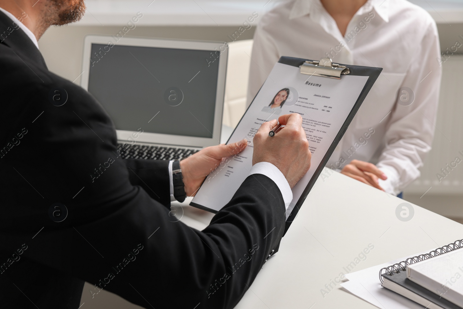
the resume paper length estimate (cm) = 32.1
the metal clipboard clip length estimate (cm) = 8.0
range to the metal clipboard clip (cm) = 88.8
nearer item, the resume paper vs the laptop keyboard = resume paper
